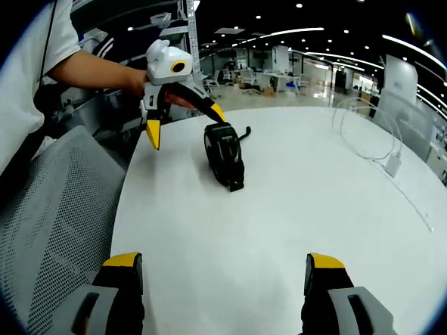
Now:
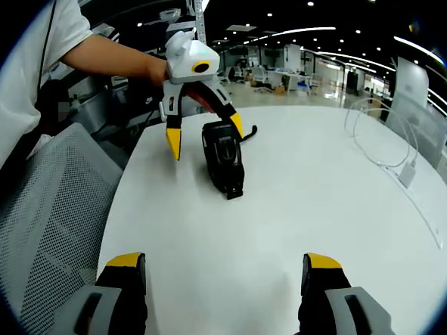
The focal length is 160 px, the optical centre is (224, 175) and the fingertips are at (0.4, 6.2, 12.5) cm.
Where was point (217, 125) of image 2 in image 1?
[218, 126]
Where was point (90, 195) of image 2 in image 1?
[95, 195]
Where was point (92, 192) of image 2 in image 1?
[98, 192]
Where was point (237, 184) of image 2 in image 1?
[238, 178]
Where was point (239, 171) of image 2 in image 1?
[239, 166]
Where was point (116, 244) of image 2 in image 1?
[126, 244]
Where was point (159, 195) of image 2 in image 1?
[162, 193]
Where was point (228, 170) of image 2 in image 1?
[229, 165]
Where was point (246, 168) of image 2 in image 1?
[245, 163]
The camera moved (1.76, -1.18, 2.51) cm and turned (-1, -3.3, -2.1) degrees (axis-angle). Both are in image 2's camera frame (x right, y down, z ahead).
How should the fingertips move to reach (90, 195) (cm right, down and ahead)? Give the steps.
In image 1: (95, 195)
Lens distortion: too large to triangulate
Depth by eye ≈ 20.9 cm
Right of the camera ≈ -23.9 cm
Down from the camera ≈ 3.5 cm
Offset = (right, down, depth) - fingertips = (-23.9, 3.5, 20.9) - (0.4, 6.2, 12.5) = (-24.3, -2.7, 8.4) cm
Would the fingertips close on that exact spot? no
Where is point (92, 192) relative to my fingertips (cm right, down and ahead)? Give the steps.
In image 1: (98, 192)
Lens distortion: too large to triangulate
Depth by eye ≈ 21.6 cm
Right of the camera ≈ -23.9 cm
Down from the camera ≈ 3.0 cm
Offset = (right, down, depth) - fingertips = (-23.9, 3.0, 21.6) - (0.4, 6.2, 12.5) = (-24.3, -3.2, 9.1) cm
Would the fingertips close on that exact spot? no
